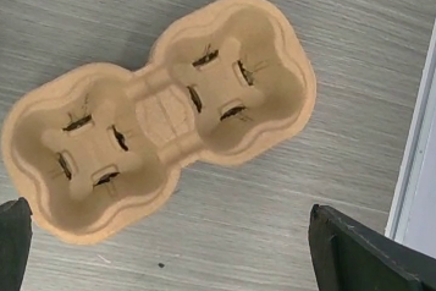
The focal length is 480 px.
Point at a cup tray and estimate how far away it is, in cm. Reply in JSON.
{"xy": [156, 113], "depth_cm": 31.4}
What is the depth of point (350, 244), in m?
0.112
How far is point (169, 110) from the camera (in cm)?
31.5
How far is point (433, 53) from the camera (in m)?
0.433
